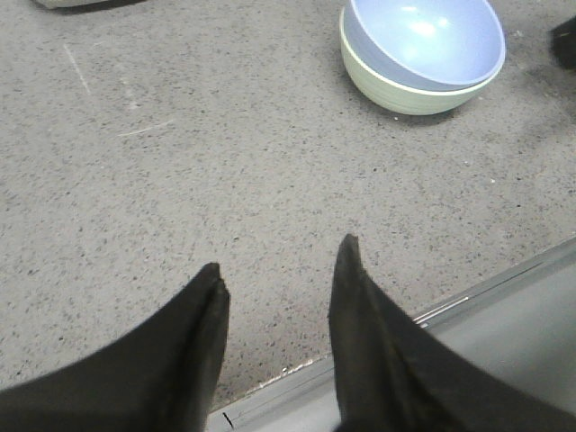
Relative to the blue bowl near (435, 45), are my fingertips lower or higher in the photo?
lower
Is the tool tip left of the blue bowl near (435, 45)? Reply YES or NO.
YES
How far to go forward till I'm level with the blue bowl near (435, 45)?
roughly 332 mm
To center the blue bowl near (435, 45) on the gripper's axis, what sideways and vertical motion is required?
right: 139 mm, up: 59 mm
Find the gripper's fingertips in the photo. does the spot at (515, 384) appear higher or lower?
lower
